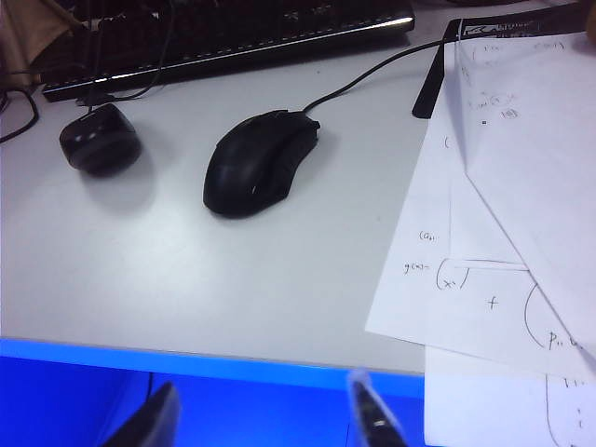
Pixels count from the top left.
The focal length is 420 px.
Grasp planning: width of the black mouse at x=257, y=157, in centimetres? About 6.1 cm
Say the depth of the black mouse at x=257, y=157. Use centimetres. About 29.7 cm
